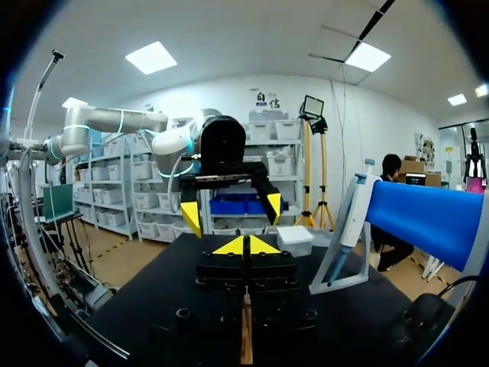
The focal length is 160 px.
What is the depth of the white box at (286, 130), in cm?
184.3
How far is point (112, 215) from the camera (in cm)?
204.6
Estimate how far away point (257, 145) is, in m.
2.13
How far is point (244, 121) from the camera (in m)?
2.31
